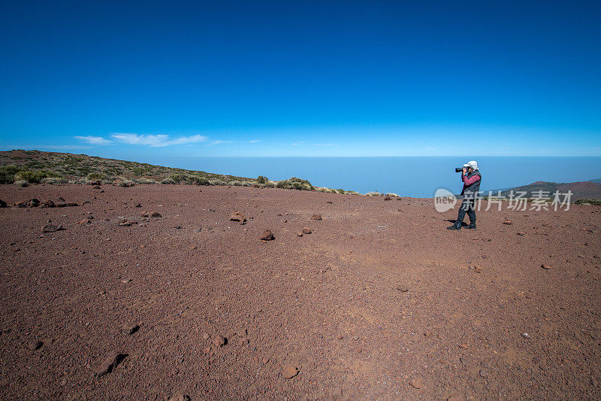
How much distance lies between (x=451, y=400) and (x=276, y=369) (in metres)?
1.66

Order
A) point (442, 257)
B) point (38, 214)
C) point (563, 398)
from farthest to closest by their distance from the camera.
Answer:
1. point (38, 214)
2. point (442, 257)
3. point (563, 398)

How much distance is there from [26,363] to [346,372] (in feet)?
10.3

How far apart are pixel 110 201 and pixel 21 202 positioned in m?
2.20

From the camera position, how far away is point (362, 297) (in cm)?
379

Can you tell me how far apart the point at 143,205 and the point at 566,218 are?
49.0 ft

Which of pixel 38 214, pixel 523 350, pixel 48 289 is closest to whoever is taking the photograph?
pixel 523 350

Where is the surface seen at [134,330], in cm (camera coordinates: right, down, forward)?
(-193, 150, 294)

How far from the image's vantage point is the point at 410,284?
13.7ft

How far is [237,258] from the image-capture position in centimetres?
497

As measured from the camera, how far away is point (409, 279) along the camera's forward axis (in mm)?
4355

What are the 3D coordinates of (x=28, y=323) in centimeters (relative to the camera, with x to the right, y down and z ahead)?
(-311, 141, 290)

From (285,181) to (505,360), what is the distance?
16006mm

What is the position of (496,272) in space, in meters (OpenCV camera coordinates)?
(3.62, 1.33, 4.68)

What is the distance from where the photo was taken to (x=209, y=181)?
55.6ft

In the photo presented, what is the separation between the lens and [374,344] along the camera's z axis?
9.60 feet

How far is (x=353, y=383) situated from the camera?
250 centimetres

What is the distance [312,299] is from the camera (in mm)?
3723

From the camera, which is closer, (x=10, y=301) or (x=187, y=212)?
(x=10, y=301)

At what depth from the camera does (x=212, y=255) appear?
505cm

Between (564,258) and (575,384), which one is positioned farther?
(564,258)

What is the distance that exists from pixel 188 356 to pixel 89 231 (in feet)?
16.3

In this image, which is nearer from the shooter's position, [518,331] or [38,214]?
[518,331]
